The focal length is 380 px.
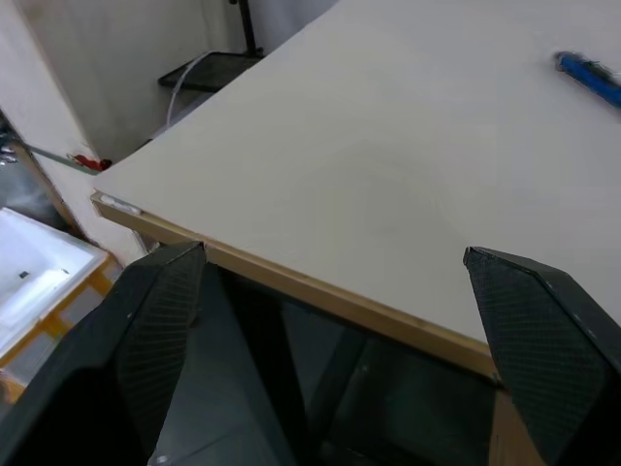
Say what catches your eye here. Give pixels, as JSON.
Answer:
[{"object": "cutter", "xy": [588, 78]}]

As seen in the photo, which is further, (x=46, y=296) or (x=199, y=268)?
(x=46, y=296)

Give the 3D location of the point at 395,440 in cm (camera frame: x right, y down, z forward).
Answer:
(18.0, 43.5, 80.6)

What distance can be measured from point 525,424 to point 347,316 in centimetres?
14.4

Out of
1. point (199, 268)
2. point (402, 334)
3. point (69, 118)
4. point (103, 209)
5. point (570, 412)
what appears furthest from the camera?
point (69, 118)

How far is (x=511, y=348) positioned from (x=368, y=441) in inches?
33.13

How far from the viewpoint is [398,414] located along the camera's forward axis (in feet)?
2.71

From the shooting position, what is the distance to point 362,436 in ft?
2.67

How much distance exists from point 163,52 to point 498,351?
36.90 inches

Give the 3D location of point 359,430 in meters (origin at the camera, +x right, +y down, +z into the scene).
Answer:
(0.106, 0.420, 0.817)

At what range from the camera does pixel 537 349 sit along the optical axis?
7.1cm

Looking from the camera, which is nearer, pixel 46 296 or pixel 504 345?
pixel 504 345

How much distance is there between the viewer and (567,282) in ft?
0.23

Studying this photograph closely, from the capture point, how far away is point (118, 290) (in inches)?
2.77

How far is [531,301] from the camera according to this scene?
0.07 meters

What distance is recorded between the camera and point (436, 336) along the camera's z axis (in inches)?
7.40

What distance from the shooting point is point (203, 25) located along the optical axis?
2.940 ft
